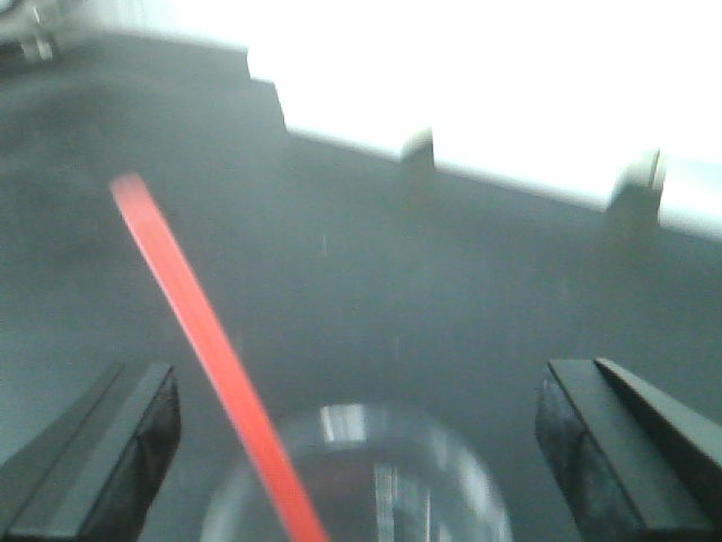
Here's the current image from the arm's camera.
Which is farther away in this picture, the spot at 504,391 or the spot at 135,166?
Answer:
The spot at 135,166
Let me know the depth of the spot at 85,427. Give it in cm.
Answer:
8.5 centimeters
Estimate the true distance between the spot at 209,68 and the spot at 504,391. Give it in cm.
Answer:
62.4 centimeters
What depth does the camera see the spot at 209,68 at? Give it in cm.
Answer:
73.2 centimeters
Compute the depth of the spot at 213,128 in camera coordinates. Give it in cm.
Answer:
57.2 centimeters
